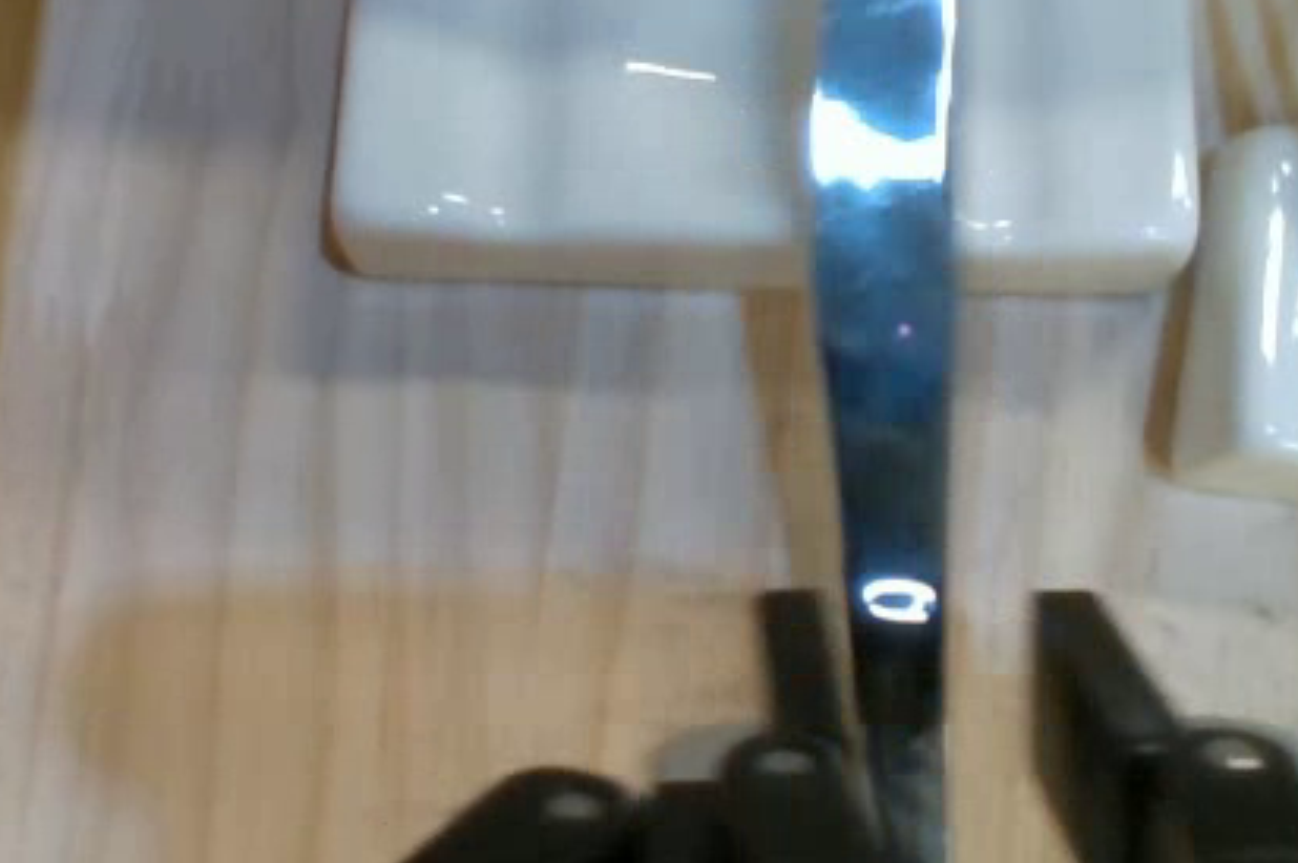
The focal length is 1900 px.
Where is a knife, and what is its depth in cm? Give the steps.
Pixel: (880, 111)
Endpoints: (814, 246), (949, 250)
Size in pixels = sqrt((949 - 814)^2 + (250 - 246)^2) = 135 px
Actual size ≈ 1.6 cm
Distance from the camera = focal length * actual size / size in pixels = 1900 * 1.6 / 135 = 22.5 cm
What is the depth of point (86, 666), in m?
0.246
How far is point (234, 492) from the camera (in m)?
0.249
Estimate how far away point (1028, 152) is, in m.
0.232
